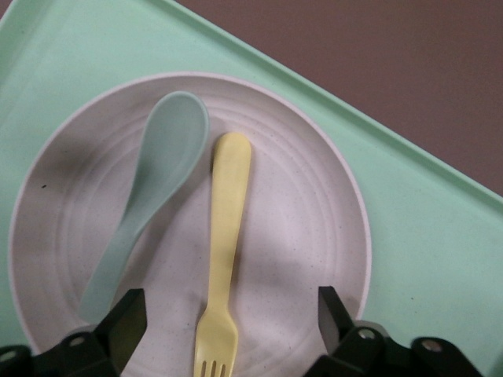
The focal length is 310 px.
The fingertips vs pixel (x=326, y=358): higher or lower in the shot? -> higher
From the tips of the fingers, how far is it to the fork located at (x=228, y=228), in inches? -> 1.6 in
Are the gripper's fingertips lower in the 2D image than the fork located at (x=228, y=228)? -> yes
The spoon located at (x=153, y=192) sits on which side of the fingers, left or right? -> left
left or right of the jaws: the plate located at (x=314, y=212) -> right
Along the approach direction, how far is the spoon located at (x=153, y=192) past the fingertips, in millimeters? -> 18 mm
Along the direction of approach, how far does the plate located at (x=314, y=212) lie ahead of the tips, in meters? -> 0.026 m
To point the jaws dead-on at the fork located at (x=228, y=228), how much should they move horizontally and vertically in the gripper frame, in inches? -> left: 0.2 in; up: 1.4 in
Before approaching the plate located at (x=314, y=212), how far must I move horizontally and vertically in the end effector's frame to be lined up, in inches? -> right: 1.9 in; up: 1.7 in
